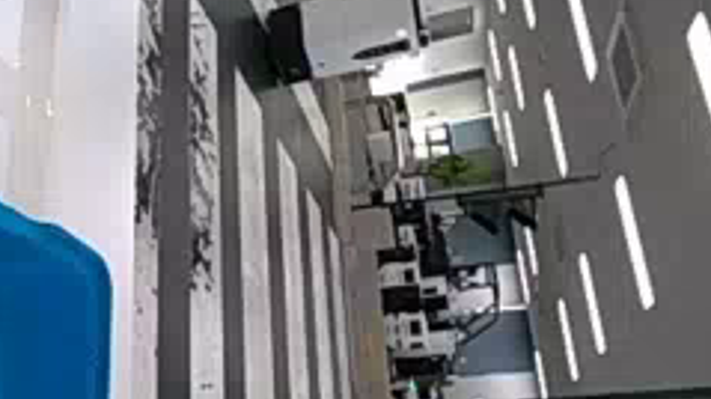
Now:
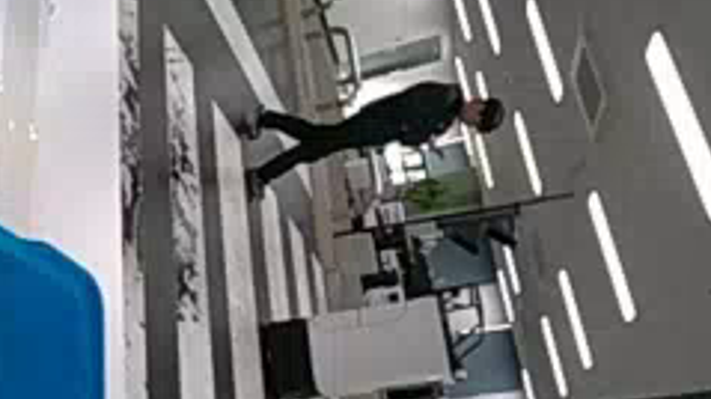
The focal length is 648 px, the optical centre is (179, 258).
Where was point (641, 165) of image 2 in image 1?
[672, 150]
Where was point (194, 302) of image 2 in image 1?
[208, 271]
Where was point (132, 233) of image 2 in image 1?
[148, 200]
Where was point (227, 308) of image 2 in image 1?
[240, 277]
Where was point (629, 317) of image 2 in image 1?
[647, 304]
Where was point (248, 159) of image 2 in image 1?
[269, 128]
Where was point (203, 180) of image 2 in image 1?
[222, 148]
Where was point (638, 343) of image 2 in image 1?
[655, 332]
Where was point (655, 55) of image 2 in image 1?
[697, 35]
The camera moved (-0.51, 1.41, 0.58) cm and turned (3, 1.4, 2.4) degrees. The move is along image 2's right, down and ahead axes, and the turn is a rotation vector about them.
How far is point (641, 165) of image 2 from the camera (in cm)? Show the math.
In image 1: (672, 150)
Lens distortion: small
With the camera's turn undone = (672, 150) rotated by (-3, -1.4, -2.4) degrees = (640, 167)
Parallax in y = 167 − 165 = 2 px, too small to triangulate
Depth by eye ≈ 495.5 cm
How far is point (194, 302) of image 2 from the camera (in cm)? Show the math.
In image 1: (208, 271)
Lens distortion: small
With the camera's turn undone = (208, 271) rotated by (-3, -1.4, -2.4) degrees = (193, 304)
Parallax in y = 304 − 302 = 2 px, too small to triangulate
Depth by eye ≈ 307.8 cm
